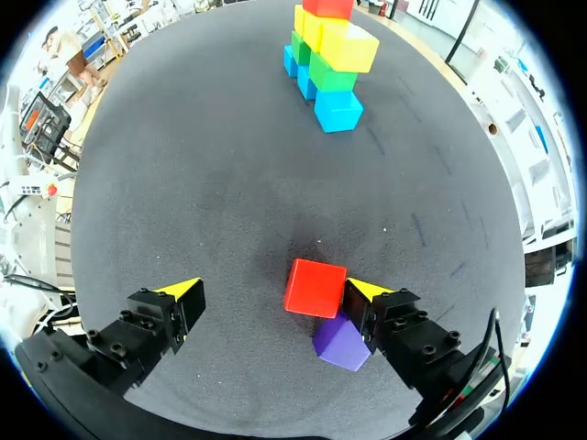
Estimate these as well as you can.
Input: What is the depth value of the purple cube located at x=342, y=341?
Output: In this image, the depth of the purple cube located at x=342, y=341 is roughly 90 mm.
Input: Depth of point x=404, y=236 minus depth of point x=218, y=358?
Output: Relative to point x=218, y=358, point x=404, y=236 is further back by 20 mm.
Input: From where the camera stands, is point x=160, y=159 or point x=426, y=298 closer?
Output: Weighing point x=160, y=159 against point x=426, y=298 for camera distance, the nearer is point x=426, y=298.
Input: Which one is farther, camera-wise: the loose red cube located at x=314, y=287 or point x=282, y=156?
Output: Comparing the loose red cube located at x=314, y=287 with point x=282, y=156, the object at greater depth is point x=282, y=156.
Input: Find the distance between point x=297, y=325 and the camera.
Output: The z-distance from the camera to point x=297, y=325 is 121 mm.
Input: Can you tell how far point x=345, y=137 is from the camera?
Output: Relative to the camera, point x=345, y=137 sits at a depth of 157 mm.
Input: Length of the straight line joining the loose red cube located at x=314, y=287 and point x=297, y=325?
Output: Between the loose red cube located at x=314, y=287 and point x=297, y=325, the distance is 45 mm.
